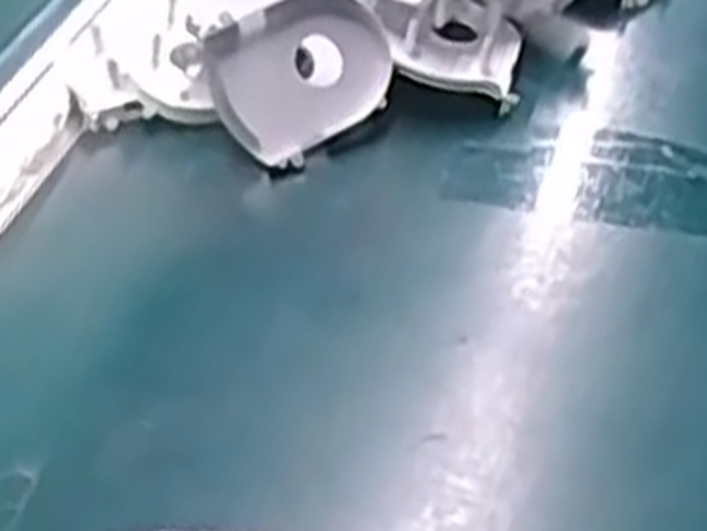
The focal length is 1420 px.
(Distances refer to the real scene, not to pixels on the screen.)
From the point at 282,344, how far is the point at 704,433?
15.7 centimetres

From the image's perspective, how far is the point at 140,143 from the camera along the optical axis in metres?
0.651

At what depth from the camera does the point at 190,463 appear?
1.626 ft

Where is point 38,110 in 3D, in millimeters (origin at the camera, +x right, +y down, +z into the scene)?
(-149, -73, 667)

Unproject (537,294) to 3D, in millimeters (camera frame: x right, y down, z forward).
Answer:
(73, 11, 568)

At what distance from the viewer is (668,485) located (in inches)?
19.28

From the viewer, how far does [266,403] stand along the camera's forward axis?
1.691 feet

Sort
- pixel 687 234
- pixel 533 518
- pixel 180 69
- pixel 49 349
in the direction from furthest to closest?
pixel 180 69 > pixel 687 234 > pixel 49 349 > pixel 533 518

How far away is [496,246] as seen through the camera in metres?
0.587

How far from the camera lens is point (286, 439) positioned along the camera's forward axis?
50.2 cm

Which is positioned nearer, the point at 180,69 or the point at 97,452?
the point at 97,452

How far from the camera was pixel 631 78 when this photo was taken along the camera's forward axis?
2.259 ft

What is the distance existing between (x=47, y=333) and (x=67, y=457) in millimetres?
64

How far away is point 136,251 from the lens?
0.592m

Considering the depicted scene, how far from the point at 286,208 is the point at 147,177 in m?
0.071

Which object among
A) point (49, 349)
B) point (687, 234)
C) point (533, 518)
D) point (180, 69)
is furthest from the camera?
point (180, 69)

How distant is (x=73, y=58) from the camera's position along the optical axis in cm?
67.0

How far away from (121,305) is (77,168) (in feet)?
0.382

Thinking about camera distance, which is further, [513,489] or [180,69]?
[180,69]

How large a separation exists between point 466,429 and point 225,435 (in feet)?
0.282

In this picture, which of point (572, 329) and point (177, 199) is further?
point (177, 199)

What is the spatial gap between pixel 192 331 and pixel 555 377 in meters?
0.139

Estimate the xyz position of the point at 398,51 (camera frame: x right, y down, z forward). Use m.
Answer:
(0.021, -0.099, 0.661)
